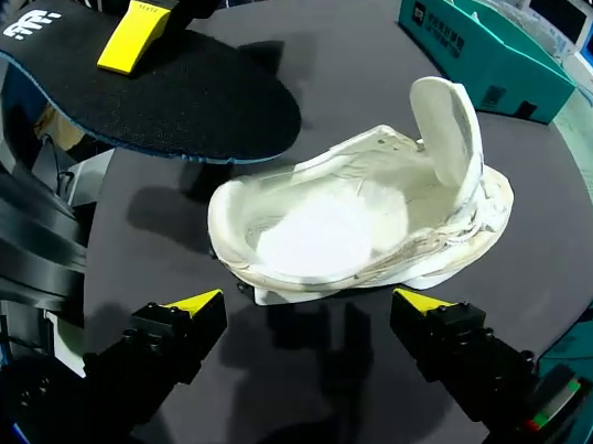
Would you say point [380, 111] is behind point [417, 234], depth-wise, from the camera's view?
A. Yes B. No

A.

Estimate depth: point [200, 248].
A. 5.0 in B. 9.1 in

B.

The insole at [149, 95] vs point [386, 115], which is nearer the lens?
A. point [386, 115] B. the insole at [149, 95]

B.

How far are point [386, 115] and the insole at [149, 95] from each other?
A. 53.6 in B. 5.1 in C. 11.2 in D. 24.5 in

C.

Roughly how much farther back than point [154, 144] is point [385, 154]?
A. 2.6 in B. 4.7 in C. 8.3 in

A.

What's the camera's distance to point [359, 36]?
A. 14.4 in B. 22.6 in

A.

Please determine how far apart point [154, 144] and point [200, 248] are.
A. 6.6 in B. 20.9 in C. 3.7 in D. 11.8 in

A.

